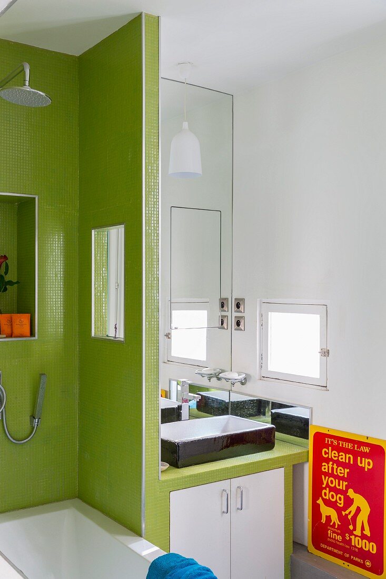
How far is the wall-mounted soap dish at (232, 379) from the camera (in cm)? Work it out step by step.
Endpoints: (217, 377), (246, 380)
Physical size ≈ 17.5 cm
Size in pixels = √((246 − 217)² + (380 − 377)²) = 29 px
Focal length ≈ 570 px
Distance = focal length × physical size ÷ size in pixels = 570 × 17.5 ÷ 29 = 344.0 cm
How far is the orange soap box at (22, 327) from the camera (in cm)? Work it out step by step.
Endpoints: (21, 313), (21, 337)
Physical size ≈ 12.2 cm
Size in pixels = 337 − 313 = 24 px
Distance = focal length × physical size ÷ size in pixels = 570 × 12.2 ÷ 24 = 289.8 cm
